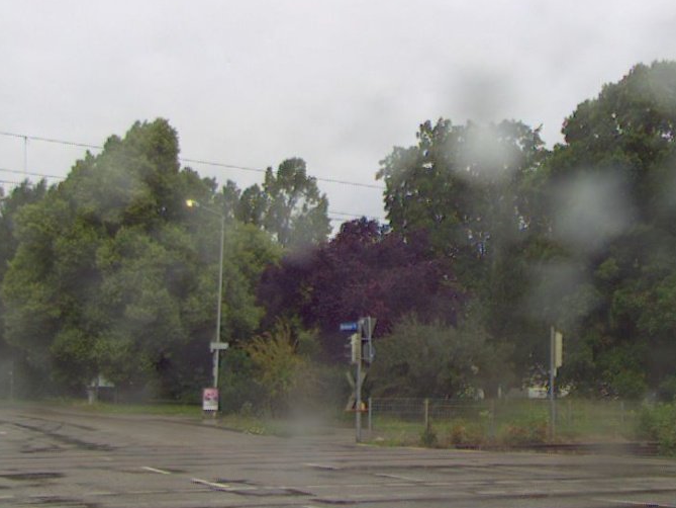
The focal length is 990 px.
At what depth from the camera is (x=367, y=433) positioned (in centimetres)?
2898

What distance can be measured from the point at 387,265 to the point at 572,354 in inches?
386

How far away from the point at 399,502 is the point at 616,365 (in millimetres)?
35979

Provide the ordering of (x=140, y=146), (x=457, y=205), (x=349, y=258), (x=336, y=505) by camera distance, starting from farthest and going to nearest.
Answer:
(x=457, y=205) > (x=140, y=146) > (x=349, y=258) > (x=336, y=505)

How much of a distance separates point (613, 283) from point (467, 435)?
62.7 feet

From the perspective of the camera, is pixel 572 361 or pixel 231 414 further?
pixel 572 361

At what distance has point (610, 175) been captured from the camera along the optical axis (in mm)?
46492

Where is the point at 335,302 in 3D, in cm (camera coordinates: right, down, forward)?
(-10, 214, 4566)

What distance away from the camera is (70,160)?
58698 millimetres

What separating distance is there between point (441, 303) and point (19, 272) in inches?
960

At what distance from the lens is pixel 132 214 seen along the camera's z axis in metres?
56.6

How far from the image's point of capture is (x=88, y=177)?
5726cm

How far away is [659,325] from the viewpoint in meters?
49.4

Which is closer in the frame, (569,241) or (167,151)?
(569,241)

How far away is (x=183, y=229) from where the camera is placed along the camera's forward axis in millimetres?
56388

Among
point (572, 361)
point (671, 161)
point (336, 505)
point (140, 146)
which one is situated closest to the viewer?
point (336, 505)

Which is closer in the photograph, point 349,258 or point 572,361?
point 349,258

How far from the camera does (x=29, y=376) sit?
231ft

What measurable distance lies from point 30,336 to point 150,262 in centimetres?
911

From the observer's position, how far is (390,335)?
40598mm

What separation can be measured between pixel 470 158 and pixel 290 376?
32378 mm

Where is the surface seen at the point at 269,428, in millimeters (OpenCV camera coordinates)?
(-2307, 5522, 32509)

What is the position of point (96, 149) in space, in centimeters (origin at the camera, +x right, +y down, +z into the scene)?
(-1419, -580, 5930)
